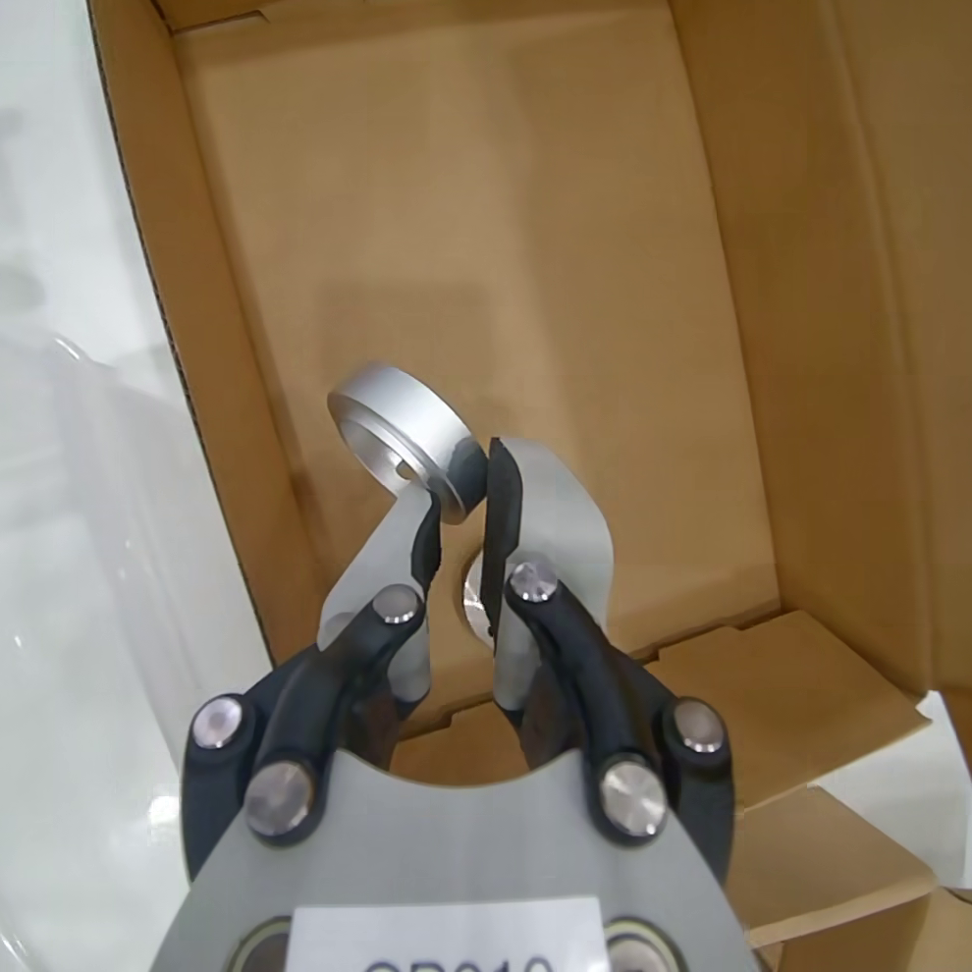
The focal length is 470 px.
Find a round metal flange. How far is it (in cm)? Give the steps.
Location: (403, 433)
Endpoints: (349, 379), (476, 506)
Span in the image = sqrt((476 - 349)**2 + (506 - 379)**2) = 180 px
True span ~ 4.4 cm
Depth = focal length * true span / span in the image = 470 * 4.4 / 180 = 11.5 cm
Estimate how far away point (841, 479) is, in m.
0.166
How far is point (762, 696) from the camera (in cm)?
17.8
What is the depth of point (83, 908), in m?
0.182
